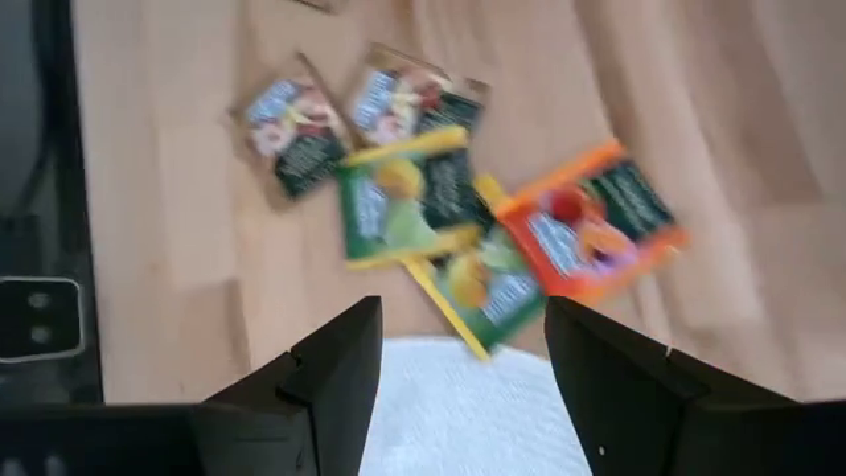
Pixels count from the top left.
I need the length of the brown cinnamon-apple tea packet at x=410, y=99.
about 2.9 inches

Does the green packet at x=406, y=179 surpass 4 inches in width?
no

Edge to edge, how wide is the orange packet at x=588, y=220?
about 2.9 inches

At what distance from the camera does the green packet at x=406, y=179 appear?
about 9.1 inches

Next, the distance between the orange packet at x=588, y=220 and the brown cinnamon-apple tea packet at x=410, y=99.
about 4.6 inches

